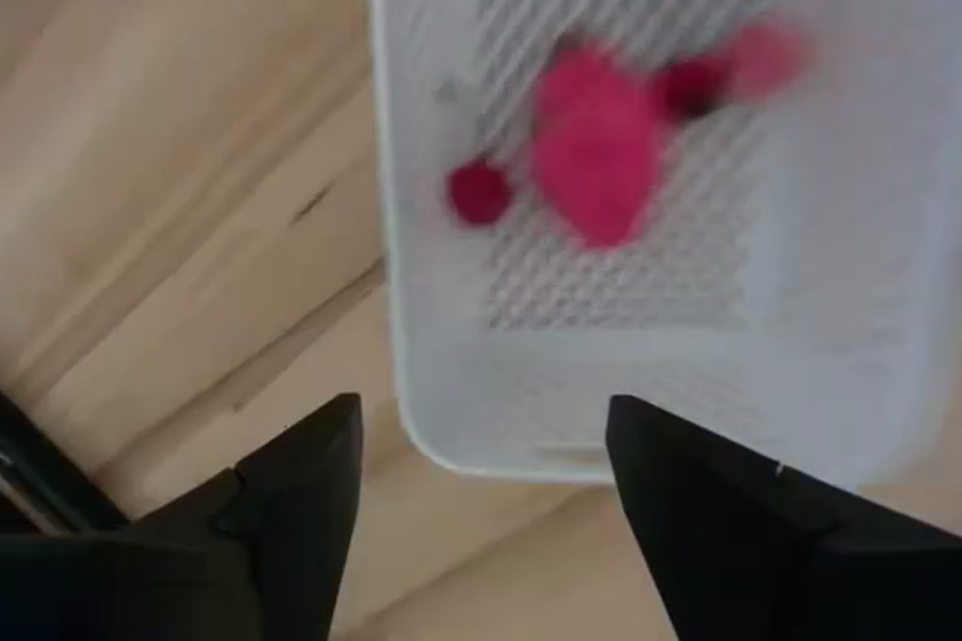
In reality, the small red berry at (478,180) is 0.9 inches wide.
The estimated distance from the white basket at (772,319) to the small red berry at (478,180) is 5.3 inches.
